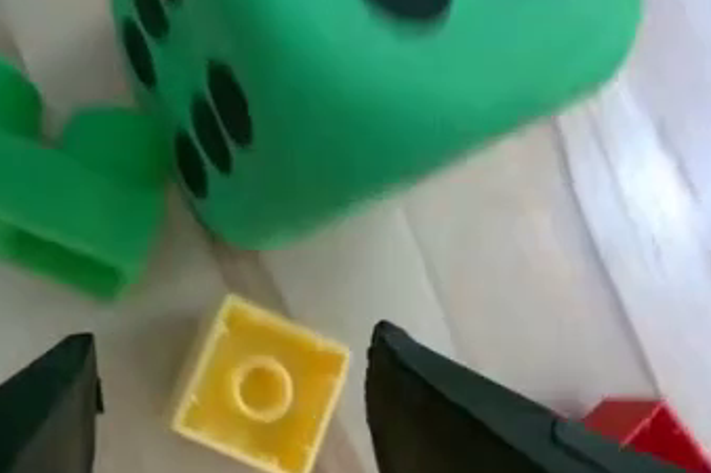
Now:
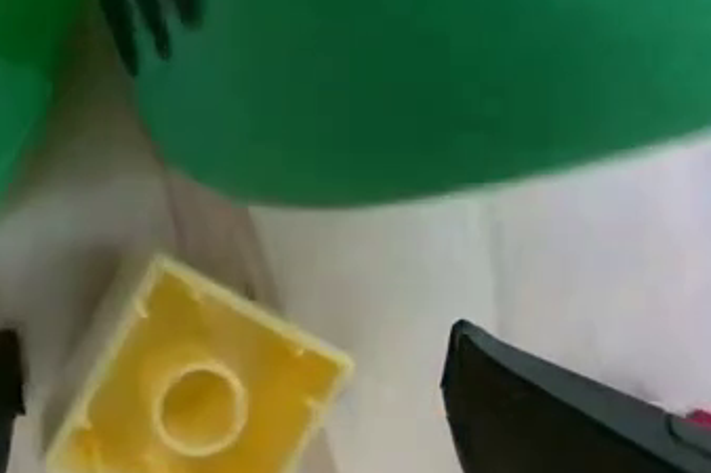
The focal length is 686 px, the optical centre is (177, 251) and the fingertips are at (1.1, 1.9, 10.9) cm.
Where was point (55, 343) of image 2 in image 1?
[162, 376]
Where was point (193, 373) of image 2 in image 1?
[257, 367]
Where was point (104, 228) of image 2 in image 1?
[186, 304]
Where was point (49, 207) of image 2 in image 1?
[153, 293]
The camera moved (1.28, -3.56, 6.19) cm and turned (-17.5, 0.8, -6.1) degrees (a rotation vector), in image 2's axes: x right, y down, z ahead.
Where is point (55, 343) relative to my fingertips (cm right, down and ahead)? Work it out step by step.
In image 1: (162, 376)
Lens distortion: small
Without the rotation = (162, 376) rotated by (17.5, -0.8, 6.1) degrees = (151, 162)
Parallax in y = 162 - 343 = -181 px
Pixels from centre = 162 - 251 = -89 px
Depth = (focal length × move down - pixels from centre × move ahead) / parallax = (686 × (-3.56) - (-89) × 6.19) / (-181) = (-2442.16 - (-550.91)) / (-181) = -1891.25 / (-181) = 10.4 cm
Right of the camera = (x - centre x) × depth / focal length = (55 - 177) × 10.4 / 686 = -1.8 cm
Down from the camera = (y - centre y) × depth / focal length = (343 - 251) × 10.4 / 686 = 1.4 cm
Offset = (right, down, depth) - fingertips = (-1.8, 1.4, 10.4) - (1.1, 1.9, 10.9) = (-2.9, -0.5, -0.5) cm
Between the fingers? maybe
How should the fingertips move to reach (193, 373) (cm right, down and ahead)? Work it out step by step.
In image 1: (257, 367)
Lens distortion: small
Without the rotation = (257, 367) rotated by (17.5, -0.8, 6.1) degrees = (245, 163)
Parallax in y = 163 - 373 = -210 px
Pixels from centre = 163 - 251 = -88 px
Depth = (focal length × move down - pixels from centre × move ahead) / parallax = (686 × (-3.56) - (-88) × 6.19) / (-210) = (-2442.16 - (-544.72)) / (-210) = -1897.44 / (-210) = 9.0 cm
Right of the camera = (x - centre x) × depth / focal length = (193 - 177) × 9.0 / 686 = 0.2 cm
Down from the camera = (y - centre y) × depth / focal length = (373 - 251) × 9.0 / 686 = 1.6 cm
Offset = (right, down, depth) - fingertips = (0.2, 1.6, 9.0) - (1.1, 1.9, 10.9) = (-0.9, -0.3, -1.9) cm
Between the fingers? yes
